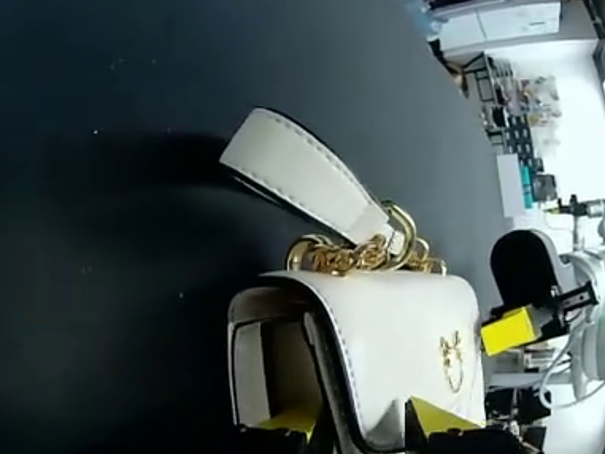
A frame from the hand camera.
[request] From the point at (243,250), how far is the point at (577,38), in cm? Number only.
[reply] 583.7
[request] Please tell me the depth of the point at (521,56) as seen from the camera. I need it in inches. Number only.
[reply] 153.9
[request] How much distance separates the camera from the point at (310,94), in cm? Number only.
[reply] 18.6
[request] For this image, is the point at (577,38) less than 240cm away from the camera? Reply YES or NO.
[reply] NO.
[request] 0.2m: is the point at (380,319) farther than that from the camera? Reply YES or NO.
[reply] NO.
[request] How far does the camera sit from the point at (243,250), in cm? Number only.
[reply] 13.4
